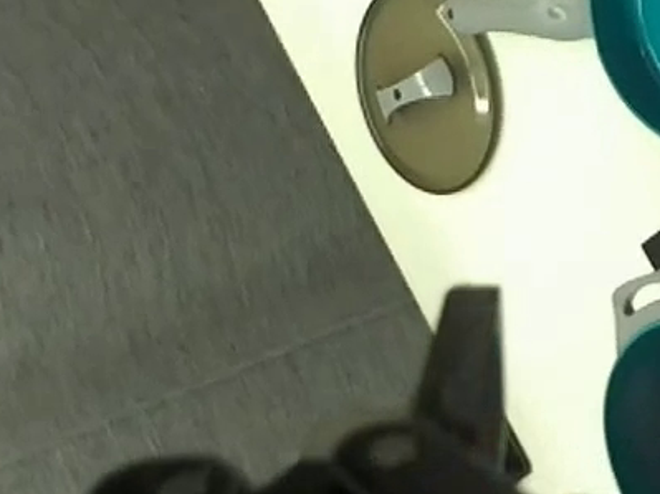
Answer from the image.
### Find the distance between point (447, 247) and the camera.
approximately 62.0 cm

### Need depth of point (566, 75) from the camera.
approximately 51.4 cm

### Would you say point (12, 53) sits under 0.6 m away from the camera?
nope

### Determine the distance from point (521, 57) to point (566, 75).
approximately 2.7 cm

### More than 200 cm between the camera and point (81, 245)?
nope

